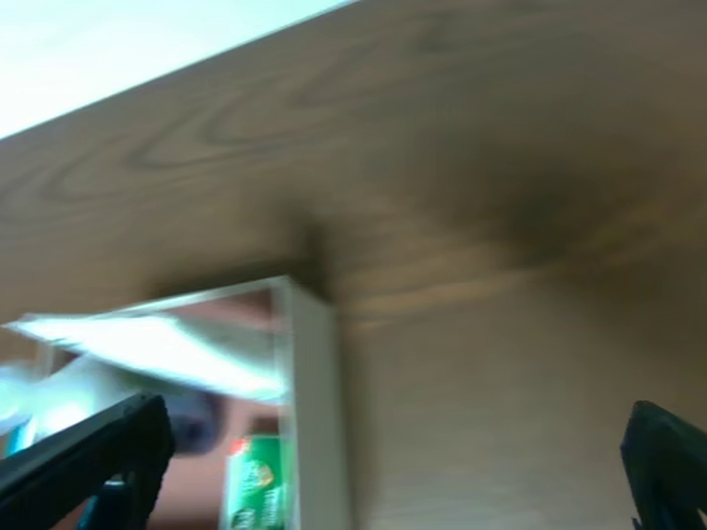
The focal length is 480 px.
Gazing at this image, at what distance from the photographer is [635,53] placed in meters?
0.38

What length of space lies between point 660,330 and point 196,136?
1.526ft

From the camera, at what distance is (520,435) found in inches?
12.74

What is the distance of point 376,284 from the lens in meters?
0.40

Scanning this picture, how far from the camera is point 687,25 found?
0.38 metres

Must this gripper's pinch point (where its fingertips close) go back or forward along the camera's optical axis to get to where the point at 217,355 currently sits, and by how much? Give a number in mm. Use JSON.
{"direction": "forward", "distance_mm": 149}

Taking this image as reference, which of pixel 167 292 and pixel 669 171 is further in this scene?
pixel 167 292

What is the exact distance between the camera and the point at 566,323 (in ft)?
1.10

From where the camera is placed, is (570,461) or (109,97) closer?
(570,461)

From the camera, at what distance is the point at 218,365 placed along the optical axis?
0.831ft

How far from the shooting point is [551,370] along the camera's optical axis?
0.33 metres

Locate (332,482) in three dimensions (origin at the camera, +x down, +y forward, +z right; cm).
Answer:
(14.6, 32.4, -1.4)

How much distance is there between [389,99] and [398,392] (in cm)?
26.9

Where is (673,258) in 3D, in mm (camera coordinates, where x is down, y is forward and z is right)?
(-5, 325, 231)

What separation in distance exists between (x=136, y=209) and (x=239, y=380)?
1.005ft

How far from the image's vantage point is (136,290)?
475 mm

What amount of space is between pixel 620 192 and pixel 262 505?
0.35 metres

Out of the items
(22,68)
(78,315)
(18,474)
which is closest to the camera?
(18,474)

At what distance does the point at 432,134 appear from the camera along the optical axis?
42.4 centimetres

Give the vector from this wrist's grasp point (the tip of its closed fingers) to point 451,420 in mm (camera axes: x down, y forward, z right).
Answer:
(78, 248, 64)

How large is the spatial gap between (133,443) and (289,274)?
34.0 centimetres

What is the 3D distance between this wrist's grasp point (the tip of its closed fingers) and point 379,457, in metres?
0.28

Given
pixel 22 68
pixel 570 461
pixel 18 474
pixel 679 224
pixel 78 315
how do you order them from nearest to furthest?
pixel 18 474 → pixel 570 461 → pixel 679 224 → pixel 78 315 → pixel 22 68

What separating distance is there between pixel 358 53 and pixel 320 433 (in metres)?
0.36

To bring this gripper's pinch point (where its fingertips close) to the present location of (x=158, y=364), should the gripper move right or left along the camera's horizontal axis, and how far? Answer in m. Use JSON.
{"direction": "left", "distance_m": 0.102}

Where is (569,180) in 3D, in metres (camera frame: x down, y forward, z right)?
(-0.068, 0.369, 0.173)

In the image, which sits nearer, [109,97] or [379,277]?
[379,277]
